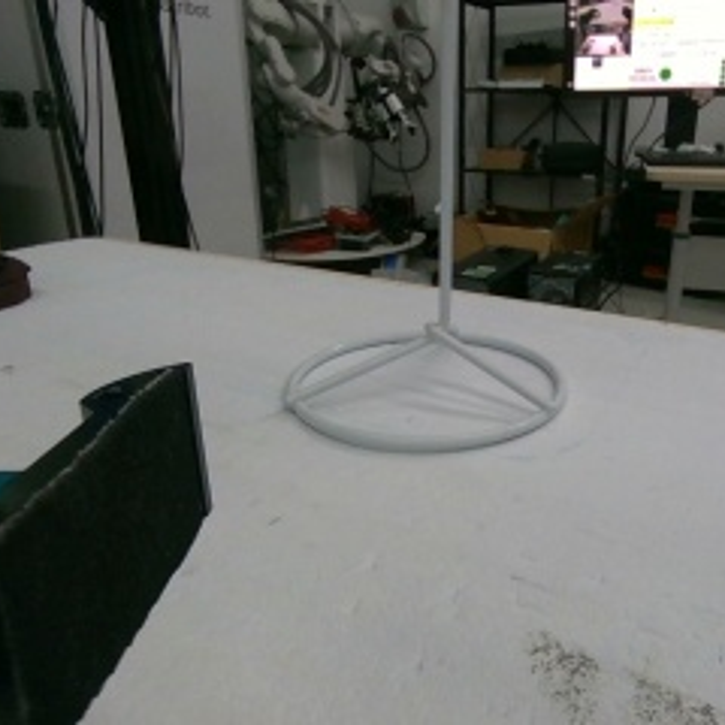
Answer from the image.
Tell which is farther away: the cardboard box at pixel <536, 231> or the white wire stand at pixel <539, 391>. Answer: the cardboard box
